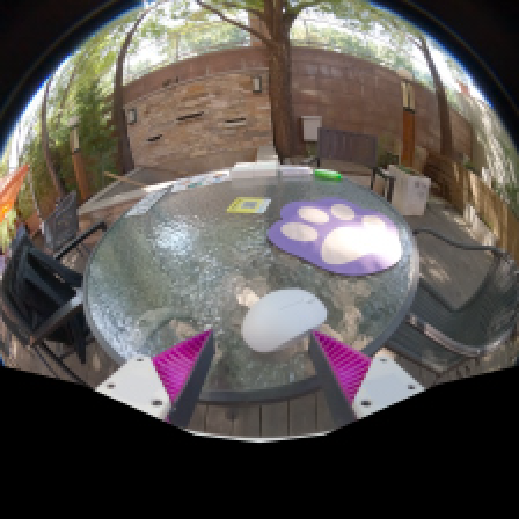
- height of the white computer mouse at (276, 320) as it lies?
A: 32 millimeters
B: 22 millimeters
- A
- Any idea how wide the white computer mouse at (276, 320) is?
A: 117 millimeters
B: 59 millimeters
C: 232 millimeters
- B
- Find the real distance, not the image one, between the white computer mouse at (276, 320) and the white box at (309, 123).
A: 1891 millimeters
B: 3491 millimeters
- B
